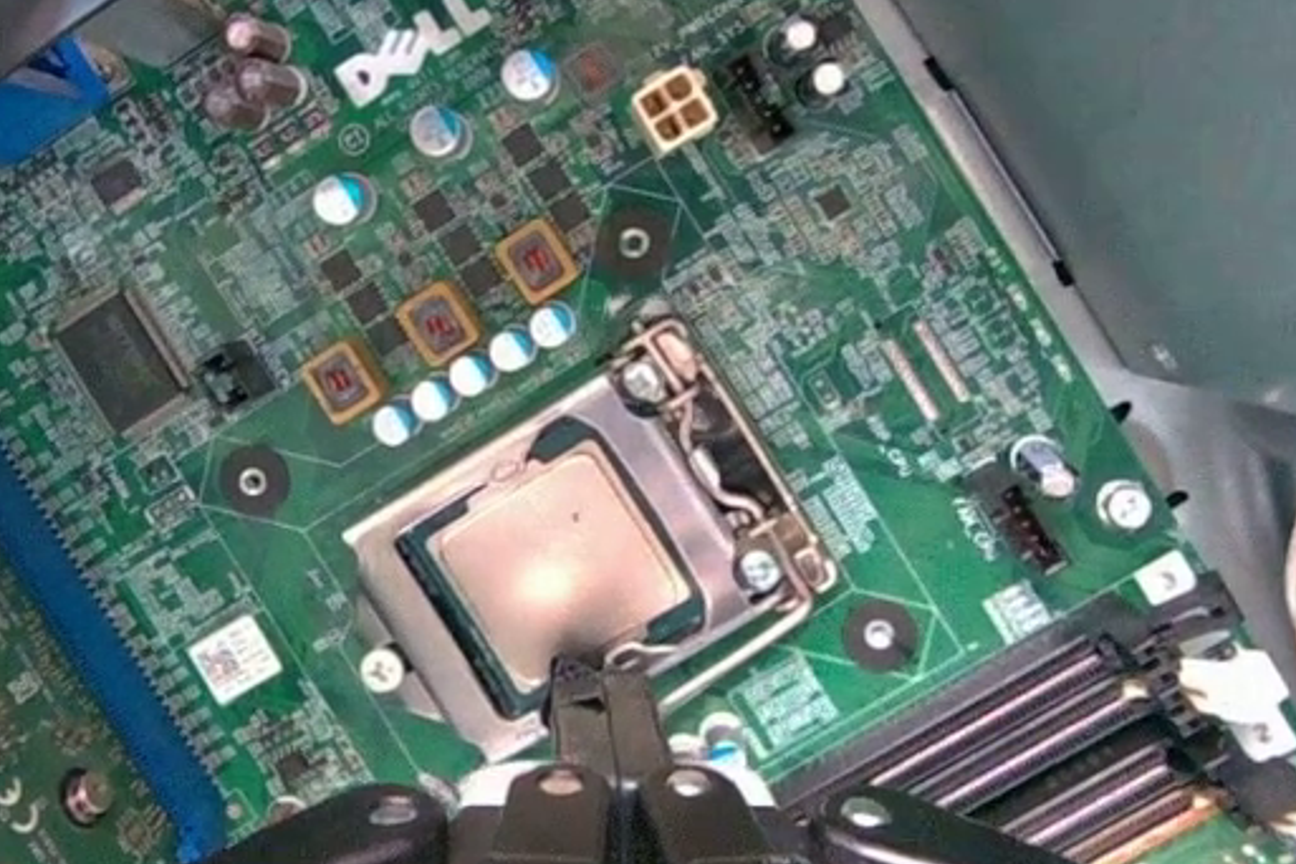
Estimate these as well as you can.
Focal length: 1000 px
The width of the white label at column 236, row 658 is 13 millimetres.
In camera coordinates, the white label at column 236, row 658 has a depth of 171 millimetres.
In the real scene, the white label at column 236, row 658 and the green motherboard at column 180, row 344 are separated by 55 millimetres, point to point.
